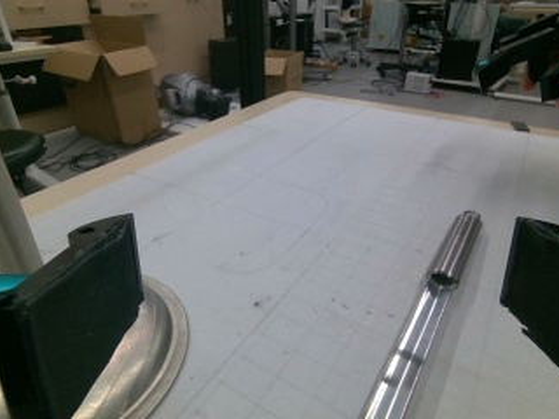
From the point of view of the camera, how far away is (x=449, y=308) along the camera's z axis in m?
0.254

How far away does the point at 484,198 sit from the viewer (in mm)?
383

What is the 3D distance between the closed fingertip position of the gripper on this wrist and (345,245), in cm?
20.9

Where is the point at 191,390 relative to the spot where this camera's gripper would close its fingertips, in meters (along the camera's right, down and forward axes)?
(-0.058, 0.090, 0.090)

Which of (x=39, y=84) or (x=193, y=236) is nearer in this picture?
(x=193, y=236)

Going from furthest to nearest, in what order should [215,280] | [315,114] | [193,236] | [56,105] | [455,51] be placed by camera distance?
1. [455,51]
2. [56,105]
3. [315,114]
4. [193,236]
5. [215,280]

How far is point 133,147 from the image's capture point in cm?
216.1

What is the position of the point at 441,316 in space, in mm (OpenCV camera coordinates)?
(106, 71, 247)

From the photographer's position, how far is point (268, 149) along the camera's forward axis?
0.498 metres

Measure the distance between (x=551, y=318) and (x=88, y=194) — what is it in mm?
408

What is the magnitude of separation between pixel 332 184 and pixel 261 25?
1.212m

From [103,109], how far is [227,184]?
198.8cm

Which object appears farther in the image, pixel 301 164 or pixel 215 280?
pixel 301 164

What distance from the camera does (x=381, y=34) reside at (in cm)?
422.9

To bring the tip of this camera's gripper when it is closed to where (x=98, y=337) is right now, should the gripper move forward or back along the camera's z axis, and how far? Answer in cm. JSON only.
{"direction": "back", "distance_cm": 4.4}

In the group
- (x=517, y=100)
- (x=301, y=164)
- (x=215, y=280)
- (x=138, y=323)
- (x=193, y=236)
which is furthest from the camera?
(x=517, y=100)

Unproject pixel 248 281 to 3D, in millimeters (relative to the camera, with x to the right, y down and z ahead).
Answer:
(-22, 53, 278)

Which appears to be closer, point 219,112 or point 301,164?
point 301,164

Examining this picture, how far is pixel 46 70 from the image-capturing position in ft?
6.963

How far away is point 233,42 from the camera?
2969 mm

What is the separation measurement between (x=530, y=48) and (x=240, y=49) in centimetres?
125.4

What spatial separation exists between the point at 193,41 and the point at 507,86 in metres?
2.686

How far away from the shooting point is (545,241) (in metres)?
0.078

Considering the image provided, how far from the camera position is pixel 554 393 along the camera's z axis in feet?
0.656

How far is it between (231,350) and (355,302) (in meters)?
0.089

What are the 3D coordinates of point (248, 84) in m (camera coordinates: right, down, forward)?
(-0.121, -0.494, 1.500)

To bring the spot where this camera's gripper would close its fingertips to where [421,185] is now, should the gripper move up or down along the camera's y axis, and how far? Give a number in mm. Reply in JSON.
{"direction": "up", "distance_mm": 33}
